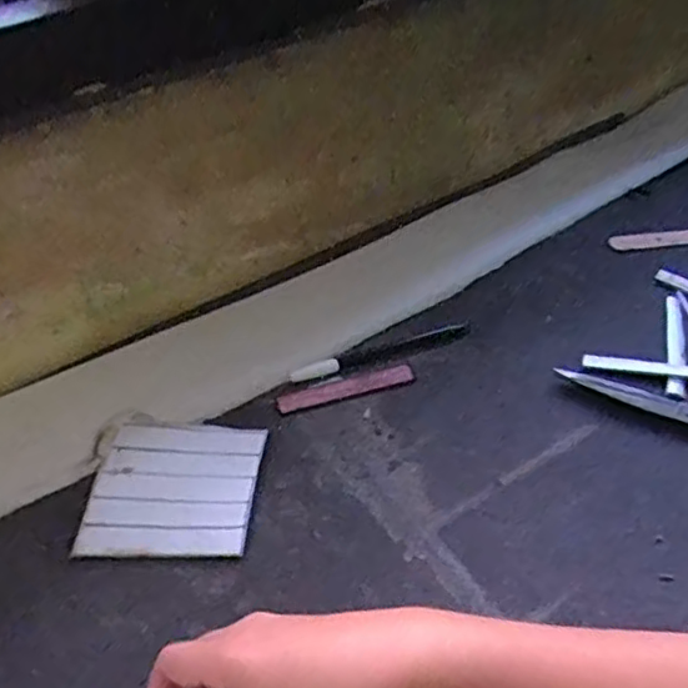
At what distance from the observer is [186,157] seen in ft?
1.813

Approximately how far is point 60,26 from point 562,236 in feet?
1.386

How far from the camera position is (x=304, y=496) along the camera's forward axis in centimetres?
48.6

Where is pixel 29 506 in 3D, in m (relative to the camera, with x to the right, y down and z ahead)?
(-0.213, 0.110, 0.490)

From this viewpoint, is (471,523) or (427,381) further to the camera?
(427,381)

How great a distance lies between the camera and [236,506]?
47.4 cm

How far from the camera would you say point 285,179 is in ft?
2.010

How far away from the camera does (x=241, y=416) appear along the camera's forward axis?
20.94 inches

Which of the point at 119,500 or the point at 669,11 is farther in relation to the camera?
the point at 669,11

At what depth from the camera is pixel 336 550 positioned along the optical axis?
0.453 metres

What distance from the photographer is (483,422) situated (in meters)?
0.521

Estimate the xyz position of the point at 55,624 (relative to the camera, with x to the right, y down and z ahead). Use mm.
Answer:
(-172, 168, 427)

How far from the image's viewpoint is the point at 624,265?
0.620m

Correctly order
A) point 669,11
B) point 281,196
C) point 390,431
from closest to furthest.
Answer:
point 390,431
point 281,196
point 669,11

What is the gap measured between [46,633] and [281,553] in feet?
0.477

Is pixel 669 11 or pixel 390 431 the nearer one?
pixel 390 431

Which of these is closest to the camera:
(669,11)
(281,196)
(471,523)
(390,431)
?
(471,523)

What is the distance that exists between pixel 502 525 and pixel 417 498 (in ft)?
0.188

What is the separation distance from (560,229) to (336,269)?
203mm

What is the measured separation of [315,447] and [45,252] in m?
0.238

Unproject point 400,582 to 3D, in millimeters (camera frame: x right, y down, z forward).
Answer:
(34, 145, 435)

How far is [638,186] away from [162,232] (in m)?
0.424

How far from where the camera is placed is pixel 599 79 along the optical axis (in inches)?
32.61
